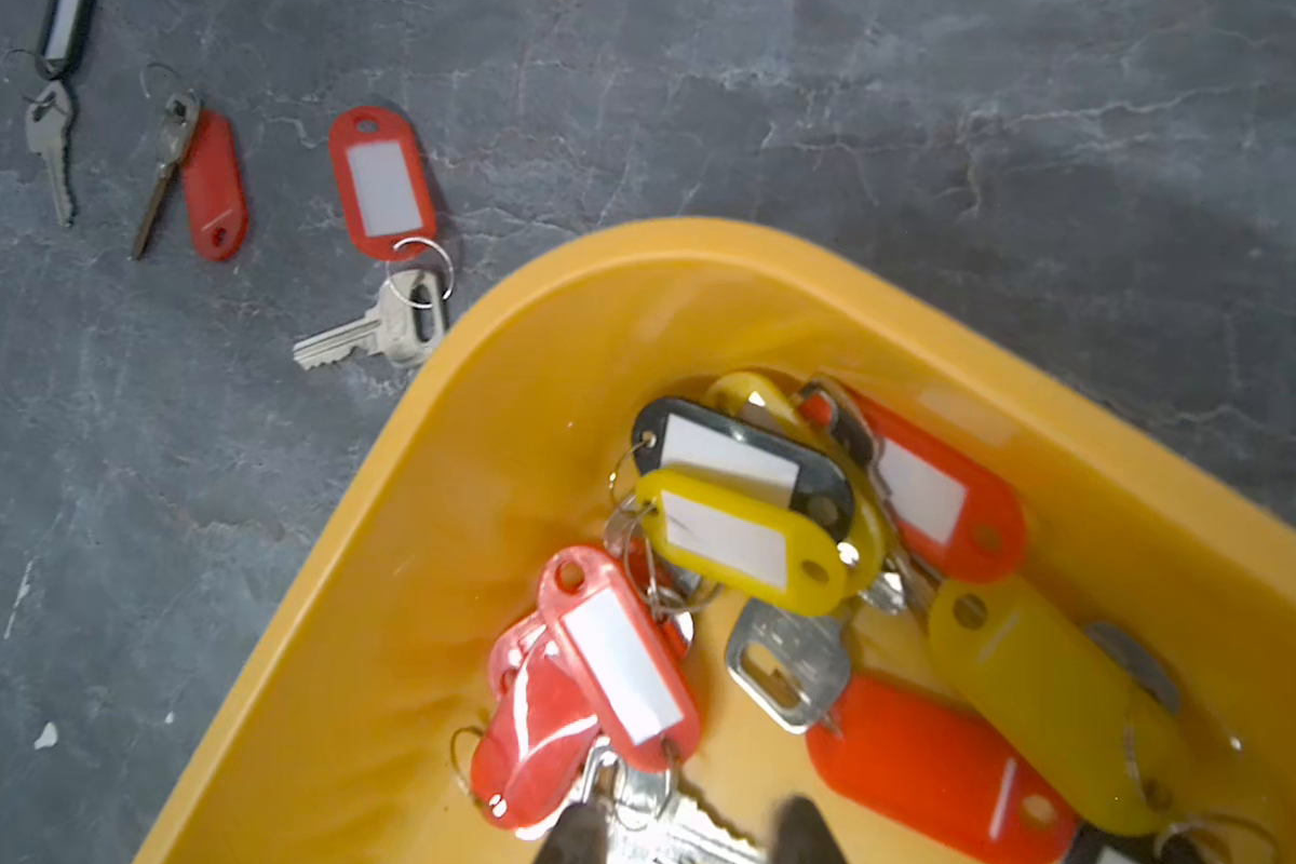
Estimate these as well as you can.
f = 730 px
If the red-tagged key @ 906,756 were knocked directly away from the red tag @ 380,176, would it slide toward the right or left edge of the picture? Format: JSON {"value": "right"}
Would you be wrong to say the red tag @ 380,176 is in neither the centre nor the left of the picture? Format: JSON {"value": "yes"}
If the image were spun half a turn in its own plane, would the red-tagged key @ 906,756 lie to the right or left of the round-headed black-tagged key @ 683,437? Format: JSON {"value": "left"}
